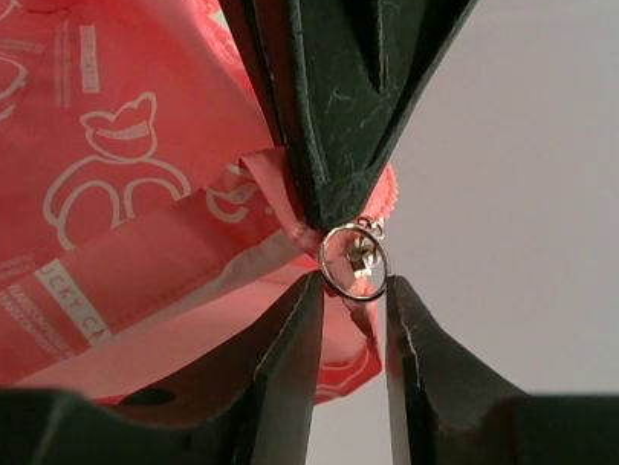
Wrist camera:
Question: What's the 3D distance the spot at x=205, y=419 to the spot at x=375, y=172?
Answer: 96mm.

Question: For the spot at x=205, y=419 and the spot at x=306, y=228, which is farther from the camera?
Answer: The spot at x=306, y=228.

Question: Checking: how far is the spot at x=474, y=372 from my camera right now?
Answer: 85mm.

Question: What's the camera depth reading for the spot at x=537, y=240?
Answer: 757mm.

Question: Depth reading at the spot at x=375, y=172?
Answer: 146mm.

